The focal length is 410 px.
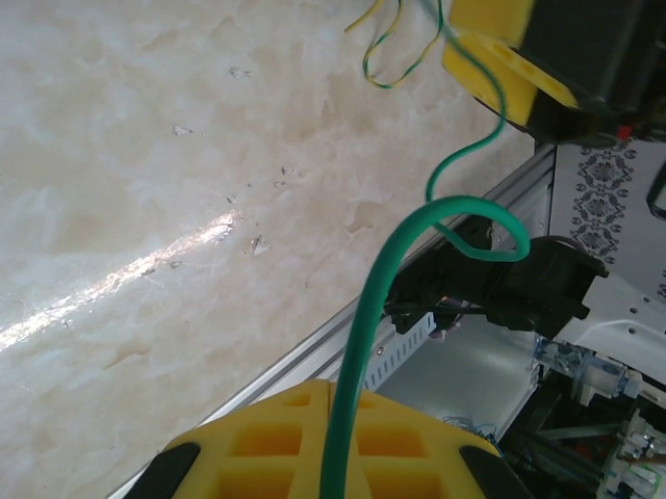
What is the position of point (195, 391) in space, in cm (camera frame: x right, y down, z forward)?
(-9.3, 9.9, 29.1)

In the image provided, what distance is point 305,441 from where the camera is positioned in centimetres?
6.6

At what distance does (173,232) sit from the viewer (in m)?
0.25

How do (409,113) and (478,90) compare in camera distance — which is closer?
(478,90)

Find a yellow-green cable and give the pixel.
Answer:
(365, 68)

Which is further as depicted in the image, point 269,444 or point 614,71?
point 614,71

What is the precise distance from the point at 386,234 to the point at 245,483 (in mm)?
347

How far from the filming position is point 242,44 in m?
0.25

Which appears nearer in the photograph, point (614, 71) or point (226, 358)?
point (614, 71)

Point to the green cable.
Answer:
(352, 364)

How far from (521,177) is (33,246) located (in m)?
0.57

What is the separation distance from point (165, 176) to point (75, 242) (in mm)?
60

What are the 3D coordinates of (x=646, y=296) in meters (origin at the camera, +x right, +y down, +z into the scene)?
(0.279, 0.038, 0.352)

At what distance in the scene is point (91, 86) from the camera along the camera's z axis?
0.20 meters

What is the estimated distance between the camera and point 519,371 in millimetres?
821

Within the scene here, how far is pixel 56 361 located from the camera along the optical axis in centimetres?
22.2

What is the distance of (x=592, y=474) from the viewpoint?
9.608 ft

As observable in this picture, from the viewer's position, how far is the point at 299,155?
299mm

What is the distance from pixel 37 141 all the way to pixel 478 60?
232 mm
